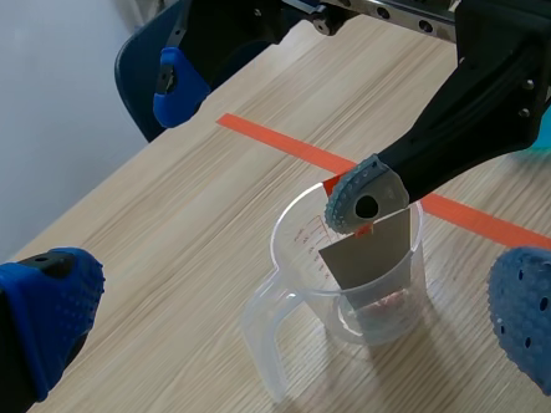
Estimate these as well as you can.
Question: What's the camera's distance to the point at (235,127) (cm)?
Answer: 58.3 cm

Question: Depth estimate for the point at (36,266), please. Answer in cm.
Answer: 9.1 cm

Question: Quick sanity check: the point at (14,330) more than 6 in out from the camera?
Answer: no

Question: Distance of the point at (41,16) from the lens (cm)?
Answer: 138.0 cm

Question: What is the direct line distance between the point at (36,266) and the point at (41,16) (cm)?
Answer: 152.5 cm

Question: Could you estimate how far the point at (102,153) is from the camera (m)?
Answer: 1.464 m

